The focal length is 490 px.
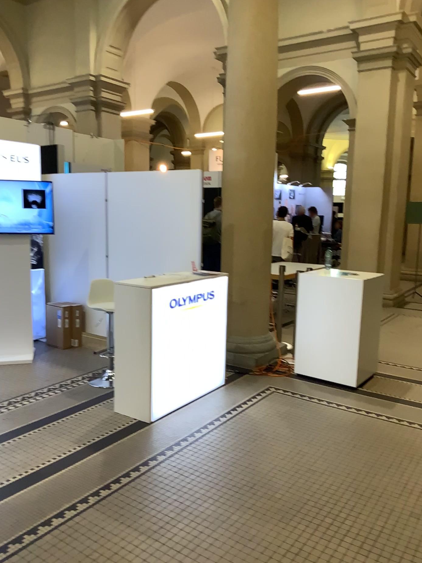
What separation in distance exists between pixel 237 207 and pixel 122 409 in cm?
225

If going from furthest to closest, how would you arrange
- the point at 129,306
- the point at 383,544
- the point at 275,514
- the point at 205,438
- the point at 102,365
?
the point at 102,365 > the point at 129,306 > the point at 205,438 > the point at 275,514 > the point at 383,544

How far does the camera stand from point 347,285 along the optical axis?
428cm

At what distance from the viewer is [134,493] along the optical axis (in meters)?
2.67

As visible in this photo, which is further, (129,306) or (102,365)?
(102,365)

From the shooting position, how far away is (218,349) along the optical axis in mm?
4306

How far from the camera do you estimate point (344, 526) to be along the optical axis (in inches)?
95.5

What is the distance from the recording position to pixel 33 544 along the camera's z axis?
225cm

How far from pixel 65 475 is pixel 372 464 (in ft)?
6.08

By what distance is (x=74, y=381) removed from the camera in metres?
4.44

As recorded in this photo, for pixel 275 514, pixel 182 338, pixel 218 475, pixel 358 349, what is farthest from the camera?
pixel 358 349

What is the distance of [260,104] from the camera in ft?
15.6

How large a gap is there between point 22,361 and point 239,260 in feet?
8.01

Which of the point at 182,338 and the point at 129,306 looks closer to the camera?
the point at 129,306

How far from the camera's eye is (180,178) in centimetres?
465

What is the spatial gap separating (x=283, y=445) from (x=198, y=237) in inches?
86.0

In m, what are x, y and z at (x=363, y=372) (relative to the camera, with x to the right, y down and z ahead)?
(1.38, 0.83, 4.43)

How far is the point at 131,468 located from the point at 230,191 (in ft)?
9.40

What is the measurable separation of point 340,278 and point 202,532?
2.61 metres

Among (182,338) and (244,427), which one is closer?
(244,427)

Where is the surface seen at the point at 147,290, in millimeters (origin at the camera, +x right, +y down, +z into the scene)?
(-452, 62, 3502)

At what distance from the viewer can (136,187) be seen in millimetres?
4973

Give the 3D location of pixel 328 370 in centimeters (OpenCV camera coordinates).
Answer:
(108, 81, 445)
